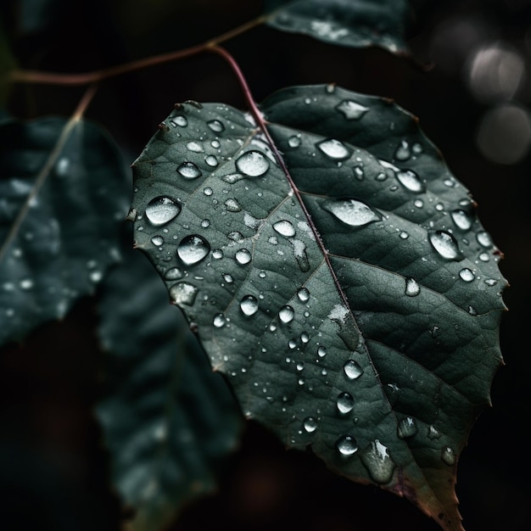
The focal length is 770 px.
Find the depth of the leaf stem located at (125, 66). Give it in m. 0.129 meters
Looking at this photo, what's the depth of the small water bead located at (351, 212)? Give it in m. 0.104 meters
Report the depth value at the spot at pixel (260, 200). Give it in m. 0.102 meters
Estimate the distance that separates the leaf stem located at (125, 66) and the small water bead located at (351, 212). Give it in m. 0.051 meters
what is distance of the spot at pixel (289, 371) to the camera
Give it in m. 0.094 meters
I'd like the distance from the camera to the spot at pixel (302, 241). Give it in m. 0.101 meters
